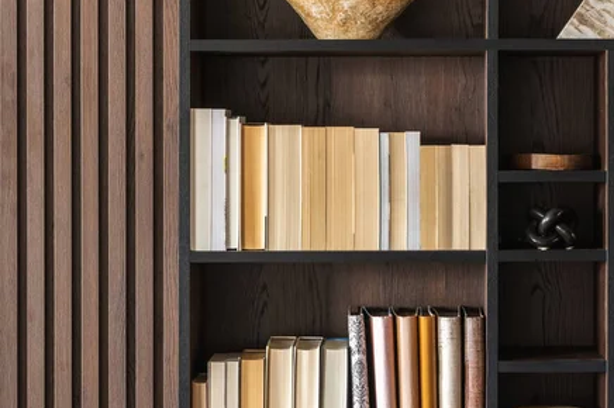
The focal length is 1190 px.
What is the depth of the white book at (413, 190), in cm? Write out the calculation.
Edge pixels: (413, 132), (413, 250)
Real size ≈ 22.0 cm
Apparent size = 250 − 132 = 118 px
Depth = focal length × real size / apparent size = 1190 × 22.0 / 118 = 221.9 cm
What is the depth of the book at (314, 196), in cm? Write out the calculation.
Edge pixels: (314, 127), (314, 250)
Real size ≈ 22.7 cm
Apparent size = 250 − 127 = 123 px
Depth = focal length × real size / apparent size = 1190 × 22.7 / 123 = 219.6 cm
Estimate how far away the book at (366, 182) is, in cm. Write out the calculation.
Edge pixels: (366, 128), (366, 250)
Real size ≈ 22.7 cm
Apparent size = 250 − 128 = 122 px
Depth = focal length × real size / apparent size = 1190 × 22.7 / 122 = 221.4 cm
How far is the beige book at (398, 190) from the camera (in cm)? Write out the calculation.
Edge pixels: (397, 132), (397, 250)
Real size ≈ 22.0 cm
Apparent size = 250 − 132 = 118 px
Depth = focal length × real size / apparent size = 1190 × 22.0 / 118 = 221.9 cm
